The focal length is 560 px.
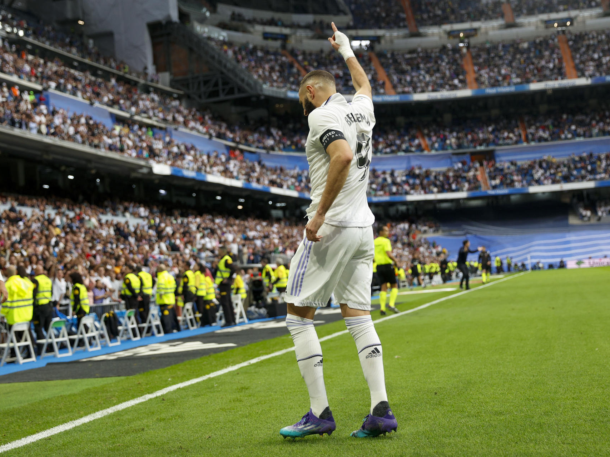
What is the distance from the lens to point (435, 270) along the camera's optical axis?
3561 centimetres

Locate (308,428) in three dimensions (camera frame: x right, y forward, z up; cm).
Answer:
(2, 352, -126)

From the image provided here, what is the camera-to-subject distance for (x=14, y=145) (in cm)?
2448

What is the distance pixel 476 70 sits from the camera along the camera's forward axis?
52351 millimetres

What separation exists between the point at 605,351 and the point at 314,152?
408 centimetres

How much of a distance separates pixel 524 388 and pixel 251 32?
50823mm

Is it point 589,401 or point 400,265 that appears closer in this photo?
point 589,401

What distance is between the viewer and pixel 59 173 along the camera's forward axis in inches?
1178

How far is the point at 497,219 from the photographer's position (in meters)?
51.5

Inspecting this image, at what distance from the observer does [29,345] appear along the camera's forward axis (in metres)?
11.0

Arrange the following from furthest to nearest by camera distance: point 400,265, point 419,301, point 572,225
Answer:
point 572,225 > point 400,265 > point 419,301

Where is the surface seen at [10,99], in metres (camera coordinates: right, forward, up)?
(-13.25, 25.30, 5.82)

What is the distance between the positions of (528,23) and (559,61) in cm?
652

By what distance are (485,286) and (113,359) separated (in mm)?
16282

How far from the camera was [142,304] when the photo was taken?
1520 cm

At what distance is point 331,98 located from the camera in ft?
12.8

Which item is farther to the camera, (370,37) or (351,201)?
(370,37)

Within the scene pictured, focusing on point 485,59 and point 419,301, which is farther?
point 485,59

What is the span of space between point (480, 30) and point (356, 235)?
57865mm

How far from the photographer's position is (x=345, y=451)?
321cm

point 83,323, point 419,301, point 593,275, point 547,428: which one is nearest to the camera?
point 547,428

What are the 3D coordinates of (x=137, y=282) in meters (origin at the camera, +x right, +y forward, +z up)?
(-4.32, 14.49, -1.39)

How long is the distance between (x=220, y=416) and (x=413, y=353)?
324 cm
